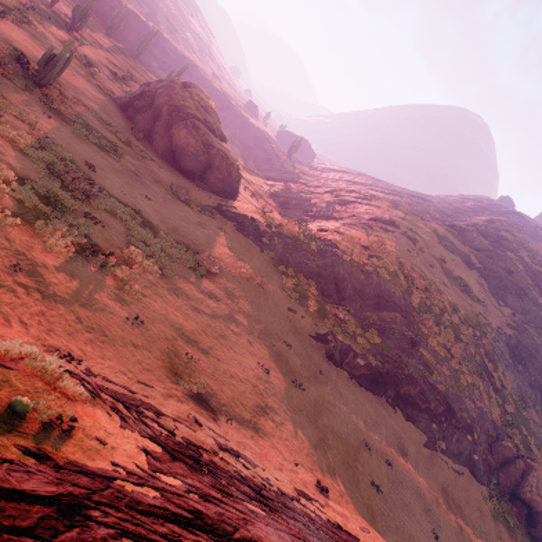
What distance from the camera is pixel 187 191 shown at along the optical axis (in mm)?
27168

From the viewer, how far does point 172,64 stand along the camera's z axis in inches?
2778

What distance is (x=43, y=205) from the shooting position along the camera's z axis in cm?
1506

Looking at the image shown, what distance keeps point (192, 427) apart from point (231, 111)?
69659 millimetres

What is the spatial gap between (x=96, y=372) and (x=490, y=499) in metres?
25.0

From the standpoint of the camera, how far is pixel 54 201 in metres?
15.8

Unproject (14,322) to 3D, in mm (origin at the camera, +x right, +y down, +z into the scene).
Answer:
(-5836, 1168, 10411)

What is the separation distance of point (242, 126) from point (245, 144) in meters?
4.05

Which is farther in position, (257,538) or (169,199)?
(169,199)

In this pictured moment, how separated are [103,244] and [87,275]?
8.09 feet

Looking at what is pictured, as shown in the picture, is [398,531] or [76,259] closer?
[76,259]

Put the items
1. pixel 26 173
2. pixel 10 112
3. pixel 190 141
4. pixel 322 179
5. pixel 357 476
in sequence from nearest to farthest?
pixel 26 173 < pixel 357 476 < pixel 10 112 < pixel 190 141 < pixel 322 179

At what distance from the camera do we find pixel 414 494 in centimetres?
1984

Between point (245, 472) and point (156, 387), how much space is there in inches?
129

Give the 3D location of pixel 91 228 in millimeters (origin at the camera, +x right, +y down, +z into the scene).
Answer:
(-6408, -1545, 16192)

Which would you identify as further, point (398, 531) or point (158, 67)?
point (158, 67)

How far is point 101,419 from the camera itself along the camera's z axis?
6792 mm

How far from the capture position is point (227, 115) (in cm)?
7278

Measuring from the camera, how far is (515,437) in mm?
31197

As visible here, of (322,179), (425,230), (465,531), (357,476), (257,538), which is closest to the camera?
(257,538)

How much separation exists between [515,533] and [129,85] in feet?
151

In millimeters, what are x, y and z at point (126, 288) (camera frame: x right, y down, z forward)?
(-4768, 551, 14957)

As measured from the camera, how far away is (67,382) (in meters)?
6.63
